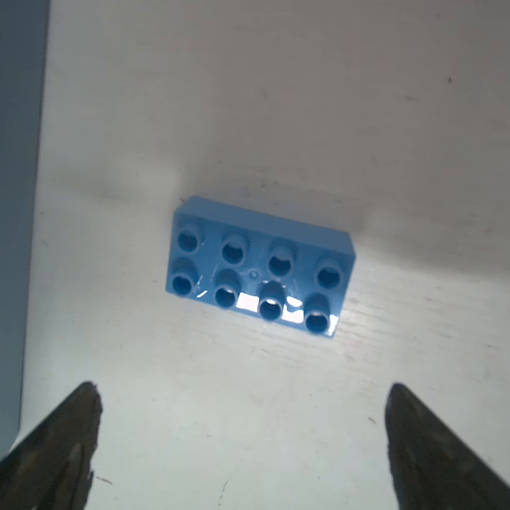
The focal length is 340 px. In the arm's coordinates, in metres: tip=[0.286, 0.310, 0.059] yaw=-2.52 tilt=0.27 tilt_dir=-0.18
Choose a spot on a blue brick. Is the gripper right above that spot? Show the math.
Blue brick: pixel (257, 264)
Going straight down, the gripper lands at: (259, 303)
Error right in the picture ~ 0.001 m
Error up in the picture ~ 0.027 m
Picture right, in the arm's axes = (cos(yaw), sin(yaw)) = (cos(-2.52), sin(-2.52)) = (-0.813, -0.582)
Picture up, in the arm's axes = (-sin(yaw), cos(yaw)) = (0.582, -0.813)
Move = error right * picture right + error up * picture up = 0.001 * (-0.813, -0.582) + 0.027 * (0.582, -0.813) = (0.015, -0.023) m
Target = tip + move = (0.286, 0.310) + (0.015, -0.023) = (0.301, 0.287) m
Distance to move = sqrt(0.015**2 + (-0.023)**2) = 0.027 m
Lined up (within 0.02 m)? 0.027 >= 0.02, so no
